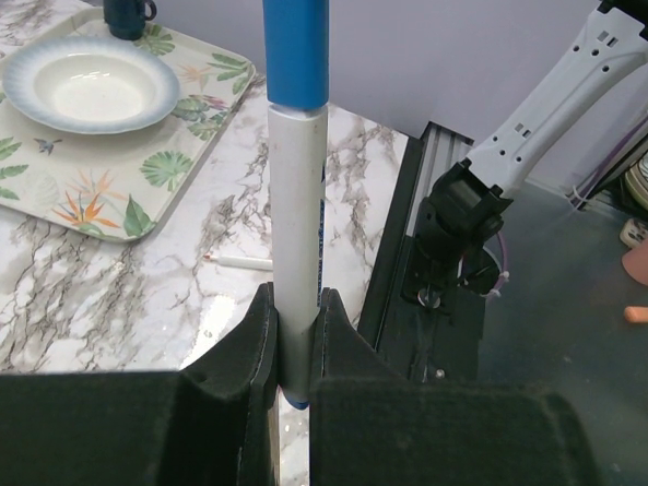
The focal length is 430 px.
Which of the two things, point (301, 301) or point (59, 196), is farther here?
point (59, 196)

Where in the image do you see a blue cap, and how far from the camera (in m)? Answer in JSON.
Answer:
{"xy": [295, 42], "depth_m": 0.073}

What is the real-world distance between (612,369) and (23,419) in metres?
0.683

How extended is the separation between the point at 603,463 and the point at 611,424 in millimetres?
56

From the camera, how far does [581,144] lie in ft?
2.400

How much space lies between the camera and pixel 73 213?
1.575 ft

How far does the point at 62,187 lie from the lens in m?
0.496

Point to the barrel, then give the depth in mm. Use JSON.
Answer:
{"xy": [298, 217], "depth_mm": 94}

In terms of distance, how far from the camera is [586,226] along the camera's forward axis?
0.742m

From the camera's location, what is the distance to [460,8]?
65.1 cm

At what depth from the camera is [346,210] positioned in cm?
60.9

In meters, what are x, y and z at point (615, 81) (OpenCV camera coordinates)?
(0.275, -0.153, 0.401)

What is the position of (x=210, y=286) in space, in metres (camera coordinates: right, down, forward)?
(-0.127, 0.049, 0.476)

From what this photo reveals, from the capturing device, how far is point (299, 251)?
9.8 cm

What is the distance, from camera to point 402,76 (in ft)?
2.451

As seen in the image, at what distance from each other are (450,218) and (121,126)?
1.363 ft

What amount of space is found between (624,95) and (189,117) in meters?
0.671

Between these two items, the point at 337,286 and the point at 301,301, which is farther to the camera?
the point at 337,286

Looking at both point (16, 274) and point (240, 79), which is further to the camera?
point (240, 79)
